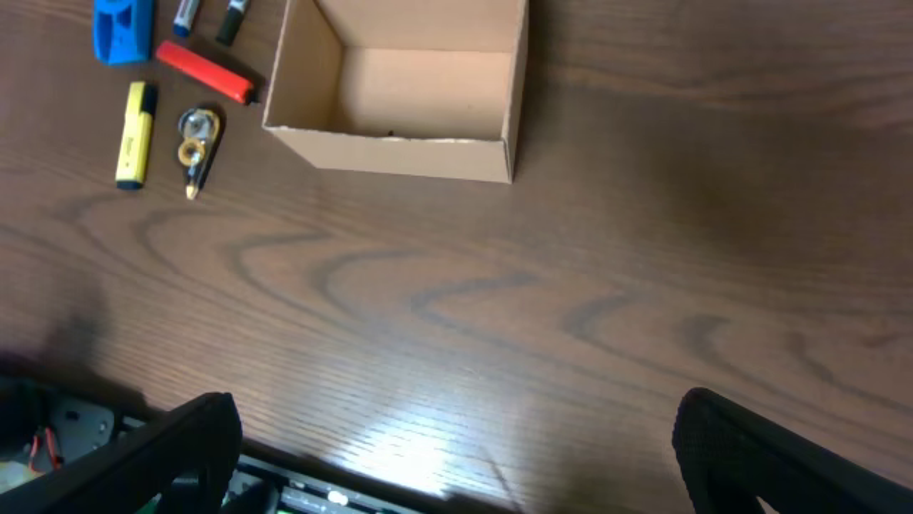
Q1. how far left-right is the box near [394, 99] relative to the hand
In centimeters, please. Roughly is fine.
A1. Left by 6 cm.

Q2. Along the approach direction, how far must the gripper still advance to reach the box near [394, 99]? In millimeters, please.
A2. Approximately 401 mm.

